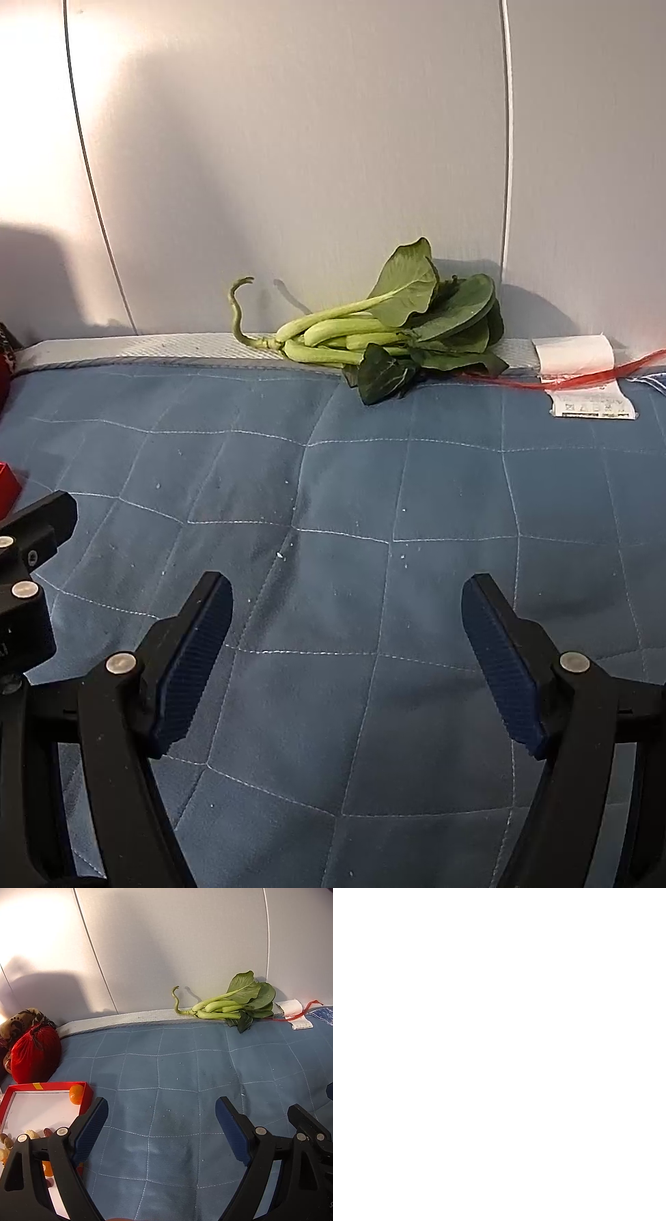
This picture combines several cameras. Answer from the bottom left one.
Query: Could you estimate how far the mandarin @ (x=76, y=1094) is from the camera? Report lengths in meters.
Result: 0.220 meters.
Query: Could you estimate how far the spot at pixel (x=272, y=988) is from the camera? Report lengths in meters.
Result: 0.252 meters.
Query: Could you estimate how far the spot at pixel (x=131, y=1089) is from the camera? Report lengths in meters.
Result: 0.243 meters.
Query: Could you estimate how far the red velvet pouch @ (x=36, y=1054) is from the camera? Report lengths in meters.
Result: 0.258 meters.
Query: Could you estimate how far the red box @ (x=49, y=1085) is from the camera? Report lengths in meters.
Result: 0.244 meters.
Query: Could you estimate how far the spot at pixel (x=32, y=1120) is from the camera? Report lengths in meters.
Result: 0.204 meters.
